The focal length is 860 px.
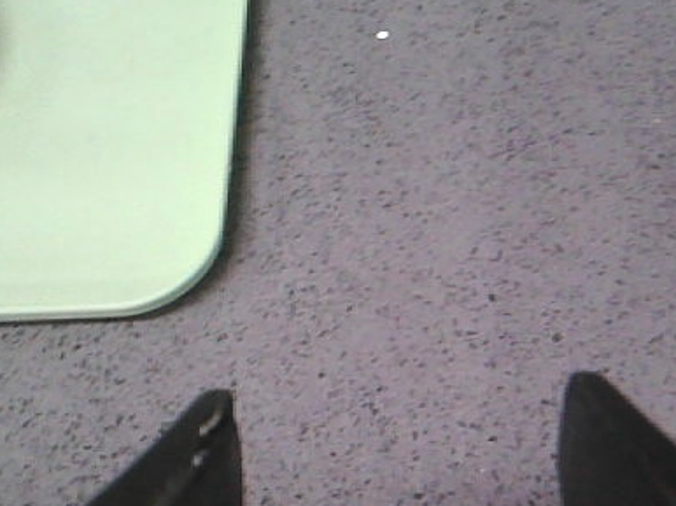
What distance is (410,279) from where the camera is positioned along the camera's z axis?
1.046 ft

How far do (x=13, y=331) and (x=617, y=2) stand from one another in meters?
0.291

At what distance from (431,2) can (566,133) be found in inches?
3.88

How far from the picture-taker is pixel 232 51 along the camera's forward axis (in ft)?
1.267

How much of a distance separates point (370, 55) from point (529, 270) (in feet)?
0.424

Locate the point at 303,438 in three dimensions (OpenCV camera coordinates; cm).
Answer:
(-1.1, 6.1, 29.1)

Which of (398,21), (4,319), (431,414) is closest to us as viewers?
(431,414)

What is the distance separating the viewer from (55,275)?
1.091ft

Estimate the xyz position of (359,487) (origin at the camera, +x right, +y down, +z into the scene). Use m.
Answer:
(0.007, 0.075, 0.280)

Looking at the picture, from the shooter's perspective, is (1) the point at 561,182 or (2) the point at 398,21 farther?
(2) the point at 398,21

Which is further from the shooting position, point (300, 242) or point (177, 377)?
point (300, 242)

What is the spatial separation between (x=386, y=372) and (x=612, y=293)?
0.284 ft

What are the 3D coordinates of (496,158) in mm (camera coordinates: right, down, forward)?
(64, -38, 345)

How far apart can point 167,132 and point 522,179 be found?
149mm

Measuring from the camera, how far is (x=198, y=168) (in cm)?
35.2

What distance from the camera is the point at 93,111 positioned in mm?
376

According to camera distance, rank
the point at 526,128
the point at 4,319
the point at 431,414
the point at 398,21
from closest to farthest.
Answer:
the point at 431,414
the point at 4,319
the point at 526,128
the point at 398,21

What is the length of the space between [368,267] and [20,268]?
0.431 feet

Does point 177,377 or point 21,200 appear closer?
point 177,377

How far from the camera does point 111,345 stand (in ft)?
1.038

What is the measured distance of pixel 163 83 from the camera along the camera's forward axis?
381 millimetres

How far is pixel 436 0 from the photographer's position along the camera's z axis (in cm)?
39.8

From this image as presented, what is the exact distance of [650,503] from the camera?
81 millimetres
